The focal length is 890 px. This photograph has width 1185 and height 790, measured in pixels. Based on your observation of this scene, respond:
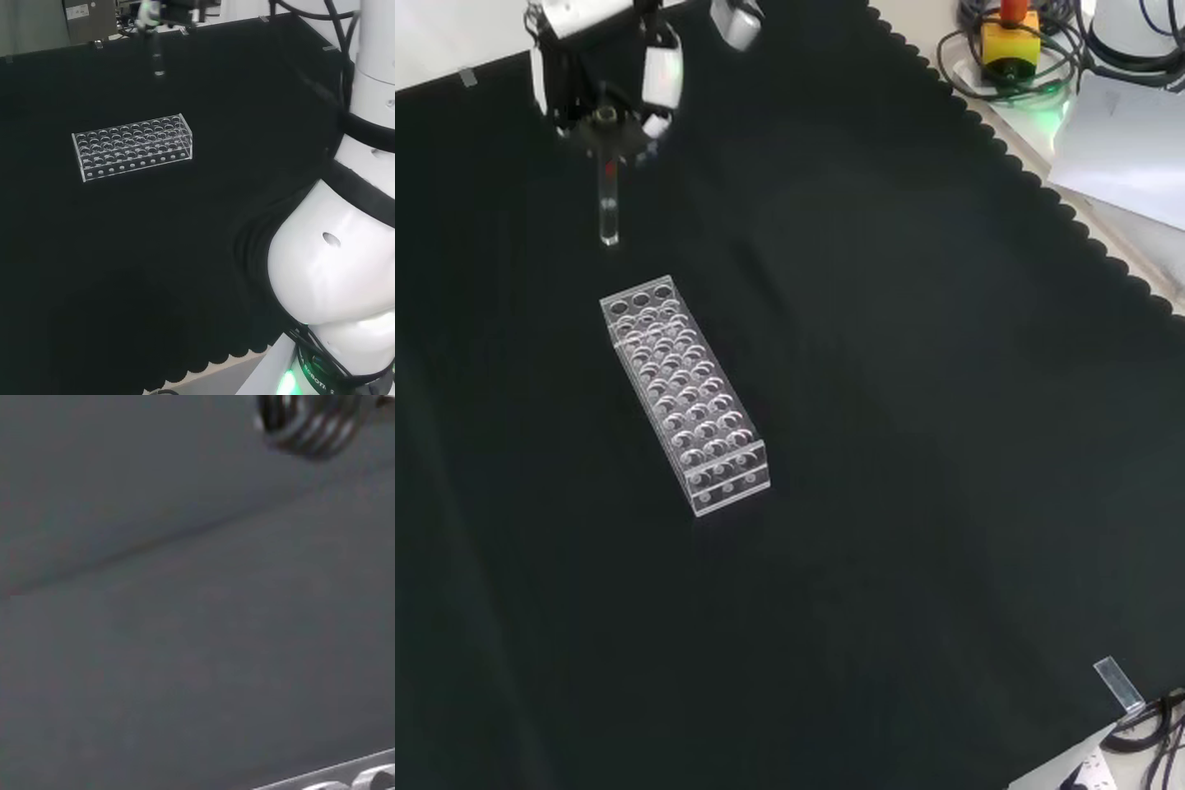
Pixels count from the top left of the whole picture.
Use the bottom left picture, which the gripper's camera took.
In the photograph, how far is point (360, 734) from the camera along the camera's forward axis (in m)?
0.42

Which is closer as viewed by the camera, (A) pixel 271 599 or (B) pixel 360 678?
(B) pixel 360 678

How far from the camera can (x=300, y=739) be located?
0.43 meters

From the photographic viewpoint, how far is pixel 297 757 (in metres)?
0.42

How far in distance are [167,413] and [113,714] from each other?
22.0 cm

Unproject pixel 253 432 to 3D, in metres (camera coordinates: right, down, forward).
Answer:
(0.035, -0.101, 0.558)

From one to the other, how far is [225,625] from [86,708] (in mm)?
84

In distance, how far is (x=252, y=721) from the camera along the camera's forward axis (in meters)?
0.44

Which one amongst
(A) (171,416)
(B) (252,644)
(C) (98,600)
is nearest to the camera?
(B) (252,644)

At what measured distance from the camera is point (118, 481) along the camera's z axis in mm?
571

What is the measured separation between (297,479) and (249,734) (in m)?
0.17

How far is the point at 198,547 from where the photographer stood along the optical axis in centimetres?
51.9

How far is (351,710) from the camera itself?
428 millimetres

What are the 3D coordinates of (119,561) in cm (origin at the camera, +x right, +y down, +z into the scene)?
(-4.6, -1.9, 53.3)

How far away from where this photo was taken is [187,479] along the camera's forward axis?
0.55m

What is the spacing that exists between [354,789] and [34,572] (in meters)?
0.27

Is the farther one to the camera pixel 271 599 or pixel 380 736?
pixel 271 599

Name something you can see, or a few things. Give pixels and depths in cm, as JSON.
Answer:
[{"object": "black cloth", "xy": [43, 587], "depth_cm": 54.0}]
